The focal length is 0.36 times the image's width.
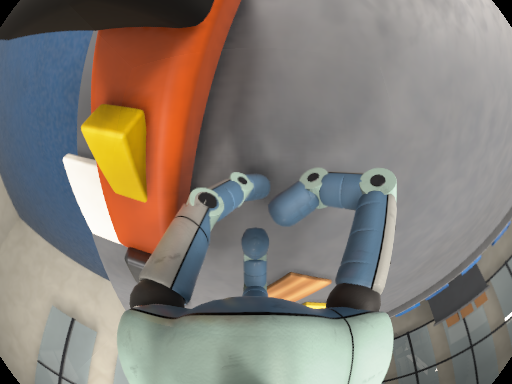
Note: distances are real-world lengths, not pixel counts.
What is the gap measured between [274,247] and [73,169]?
0.23 metres

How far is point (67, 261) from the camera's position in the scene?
7.424ft

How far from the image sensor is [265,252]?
117mm

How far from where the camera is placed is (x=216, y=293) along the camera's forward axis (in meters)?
0.29

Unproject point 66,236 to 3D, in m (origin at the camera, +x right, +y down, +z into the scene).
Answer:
(-3.110, 0.730, 1.785)

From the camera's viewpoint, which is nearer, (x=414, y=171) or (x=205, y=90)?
(x=205, y=90)

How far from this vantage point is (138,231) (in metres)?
0.10

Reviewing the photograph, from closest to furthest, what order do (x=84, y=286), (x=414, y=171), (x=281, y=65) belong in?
(x=281, y=65) < (x=414, y=171) < (x=84, y=286)

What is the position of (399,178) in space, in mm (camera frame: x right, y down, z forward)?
(137, -13, 138)

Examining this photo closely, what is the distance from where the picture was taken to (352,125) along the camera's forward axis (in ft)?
0.36

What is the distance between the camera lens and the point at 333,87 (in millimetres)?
95

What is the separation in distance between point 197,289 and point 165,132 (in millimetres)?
299

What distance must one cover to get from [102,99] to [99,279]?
454.6 cm

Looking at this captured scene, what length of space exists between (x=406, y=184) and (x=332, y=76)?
0.13m

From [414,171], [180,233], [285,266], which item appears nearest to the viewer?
[180,233]

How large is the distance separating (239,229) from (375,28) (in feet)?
0.66

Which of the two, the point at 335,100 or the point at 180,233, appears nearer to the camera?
the point at 180,233

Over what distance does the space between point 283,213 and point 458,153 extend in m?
0.23

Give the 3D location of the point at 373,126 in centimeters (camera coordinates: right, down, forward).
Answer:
(8.6, -4.8, 10.9)

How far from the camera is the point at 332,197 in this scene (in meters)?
0.08

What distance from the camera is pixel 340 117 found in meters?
0.11

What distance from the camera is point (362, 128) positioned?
111 mm

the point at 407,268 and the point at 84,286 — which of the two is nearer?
the point at 407,268
